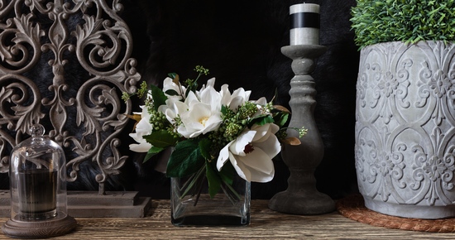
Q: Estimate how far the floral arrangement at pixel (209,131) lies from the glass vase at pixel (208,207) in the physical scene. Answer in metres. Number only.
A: 0.16
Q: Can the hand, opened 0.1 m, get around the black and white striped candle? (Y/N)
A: Y
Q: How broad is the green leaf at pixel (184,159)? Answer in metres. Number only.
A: 0.06
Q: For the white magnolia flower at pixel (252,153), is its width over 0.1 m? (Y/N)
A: Y
